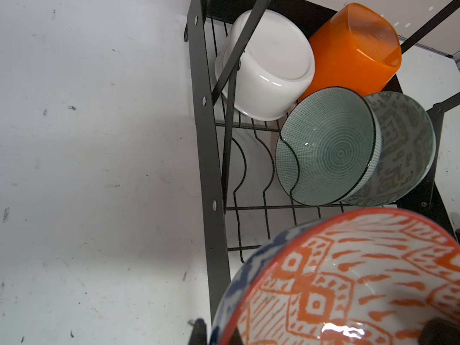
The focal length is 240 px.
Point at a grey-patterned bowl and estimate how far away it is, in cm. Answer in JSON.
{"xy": [329, 138], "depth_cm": 24.6}
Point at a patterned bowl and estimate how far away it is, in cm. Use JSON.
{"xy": [333, 312], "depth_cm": 12.6}
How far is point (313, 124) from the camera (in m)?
0.26
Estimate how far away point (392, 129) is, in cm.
25.2
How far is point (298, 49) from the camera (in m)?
0.26
